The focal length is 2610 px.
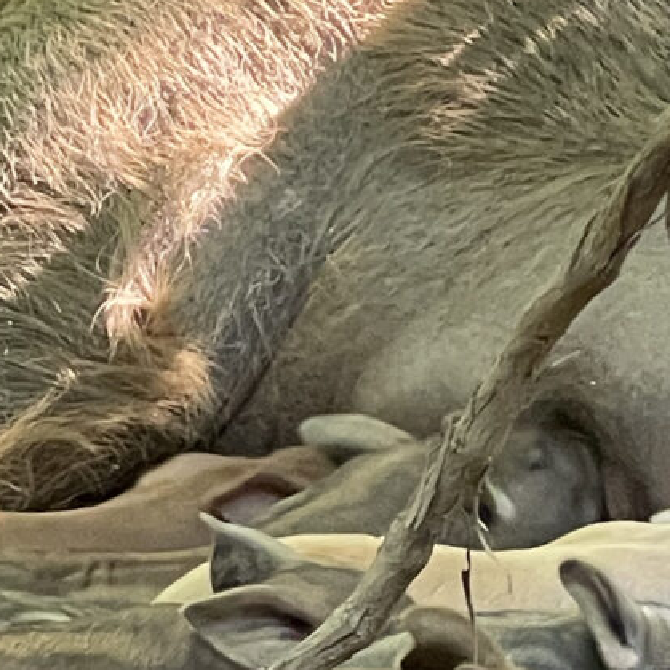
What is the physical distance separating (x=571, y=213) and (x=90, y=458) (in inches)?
29.4

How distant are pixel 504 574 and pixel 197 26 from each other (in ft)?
3.83

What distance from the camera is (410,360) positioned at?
11.7 ft

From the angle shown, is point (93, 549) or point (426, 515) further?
point (93, 549)

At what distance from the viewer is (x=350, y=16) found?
3.73 m

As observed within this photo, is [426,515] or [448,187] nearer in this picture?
[426,515]

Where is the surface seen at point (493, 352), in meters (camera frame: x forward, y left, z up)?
(3.47, -0.21, -0.02)

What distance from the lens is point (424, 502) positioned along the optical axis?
7.13 ft

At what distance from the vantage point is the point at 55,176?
3722 millimetres

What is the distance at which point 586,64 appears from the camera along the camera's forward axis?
3.57m

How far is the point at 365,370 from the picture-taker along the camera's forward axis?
11.9 ft

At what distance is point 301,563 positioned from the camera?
9.28 ft

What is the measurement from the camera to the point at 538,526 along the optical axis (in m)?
3.26

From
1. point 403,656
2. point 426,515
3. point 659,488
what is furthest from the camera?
point 659,488

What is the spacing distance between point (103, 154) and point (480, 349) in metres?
0.63

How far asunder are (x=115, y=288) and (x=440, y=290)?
0.45 m

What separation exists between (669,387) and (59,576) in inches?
31.4

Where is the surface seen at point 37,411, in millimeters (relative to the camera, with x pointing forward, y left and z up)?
(3660, 417, -108)

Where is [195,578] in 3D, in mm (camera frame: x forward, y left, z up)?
(3038, 161, -280)

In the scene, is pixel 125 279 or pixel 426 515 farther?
pixel 125 279

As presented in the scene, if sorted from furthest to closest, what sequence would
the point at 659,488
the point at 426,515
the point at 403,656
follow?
the point at 659,488 → the point at 403,656 → the point at 426,515

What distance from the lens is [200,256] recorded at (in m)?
3.64

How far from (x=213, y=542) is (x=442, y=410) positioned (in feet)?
1.90
